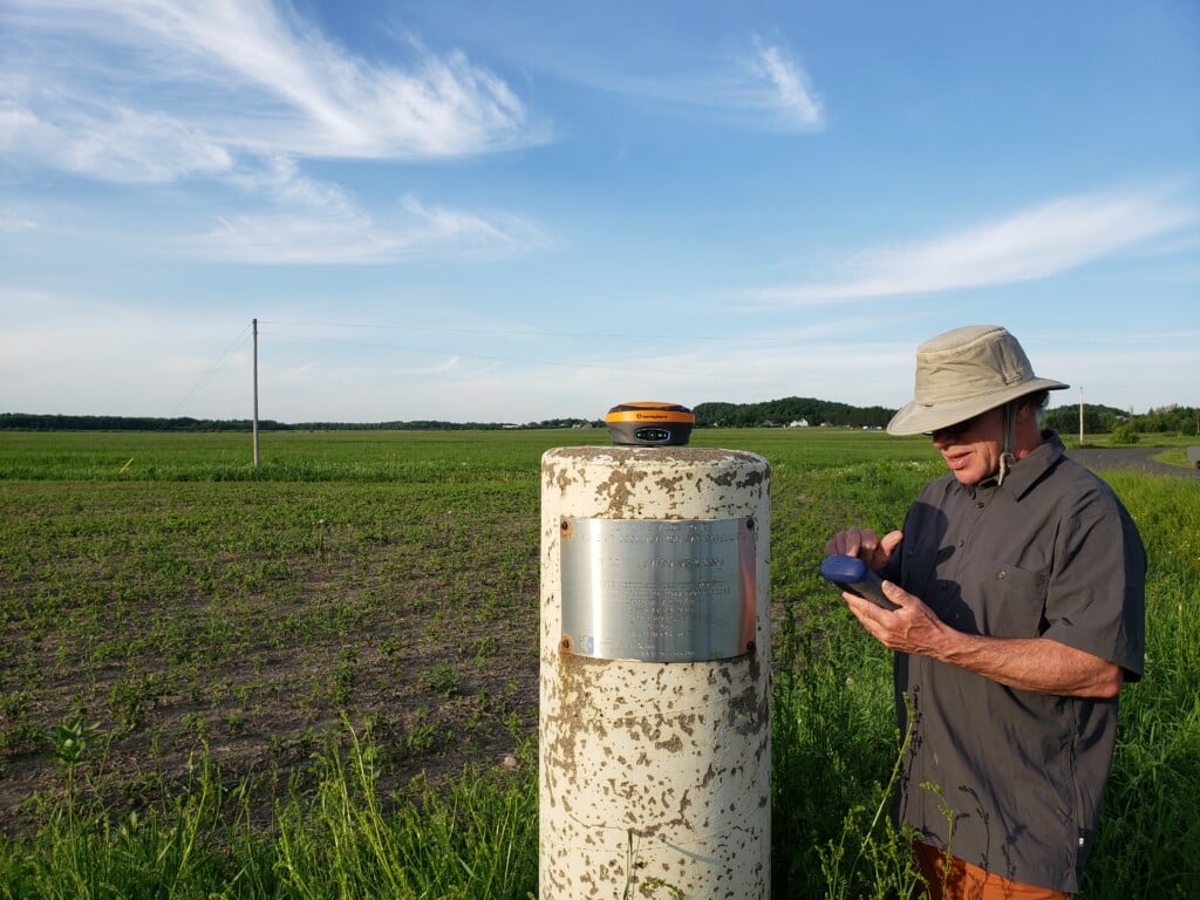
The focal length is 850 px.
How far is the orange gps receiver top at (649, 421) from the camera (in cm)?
209.4
